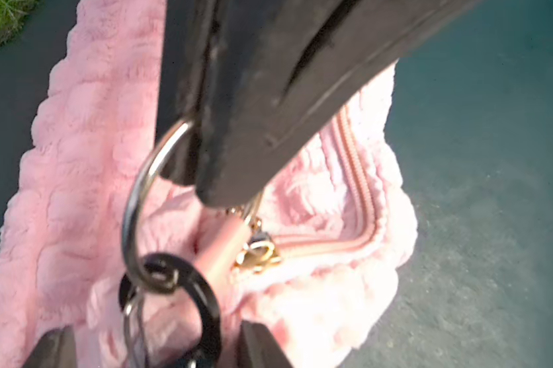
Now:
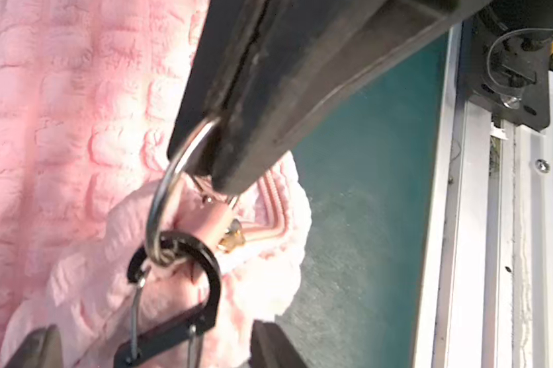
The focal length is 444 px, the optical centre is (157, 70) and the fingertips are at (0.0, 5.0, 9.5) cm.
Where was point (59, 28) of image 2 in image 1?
[134, 40]
